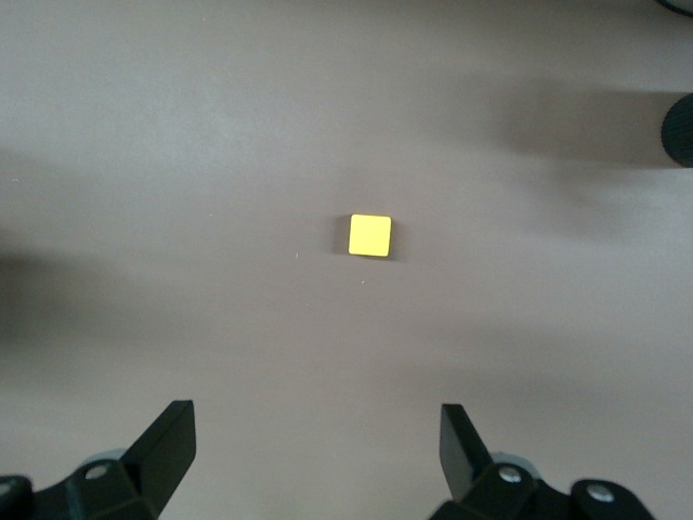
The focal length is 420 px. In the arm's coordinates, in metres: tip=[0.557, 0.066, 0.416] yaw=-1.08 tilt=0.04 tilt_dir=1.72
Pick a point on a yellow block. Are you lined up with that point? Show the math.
Yellow block: pixel (369, 235)
Going straight down, the gripper lands at: (350, 274)
Gap right in the image: about 0.026 m
Gap up in the image: about 0.054 m
Image right, in the arm's axes = (cos(yaw), sin(yaw)) = (cos(-1.08), sin(-1.08)) = (0.471, -0.882)
Image up, in the arm's axes = (-sin(yaw), cos(yaw)) = (0.882, 0.471)
Move = gap right * image right + gap up * image up = 0.026 * (0.471, -0.882) + 0.054 * (0.882, 0.471) = (0.060, 0.003) m
New position = tip + move = (0.557, 0.066) + (0.060, 0.003) = (0.617, 0.069) m
Length of the move = sqrt(0.060^2 + 0.003^2) = 0.060 m
Lined up (within 0.02 m)? 0.060 >= 0.02, so no
